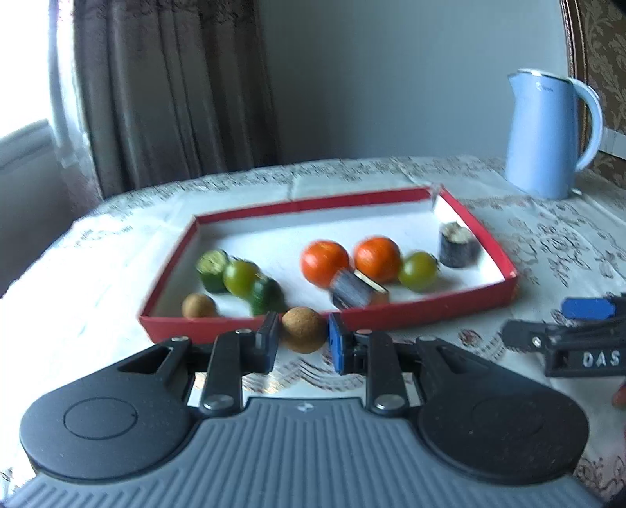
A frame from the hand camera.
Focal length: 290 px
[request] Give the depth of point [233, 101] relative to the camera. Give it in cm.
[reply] Roughly 104.6 centimeters.
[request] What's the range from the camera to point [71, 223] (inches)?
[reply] Estimated at 25.4 inches.
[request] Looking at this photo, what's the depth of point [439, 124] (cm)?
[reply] Point [439, 124] sits about 95.1 centimeters away.
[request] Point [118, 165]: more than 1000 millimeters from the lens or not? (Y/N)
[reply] N
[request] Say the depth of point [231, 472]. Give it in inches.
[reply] The depth is 1.6 inches.
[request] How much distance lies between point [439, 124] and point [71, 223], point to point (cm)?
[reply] About 129.2 centimeters.
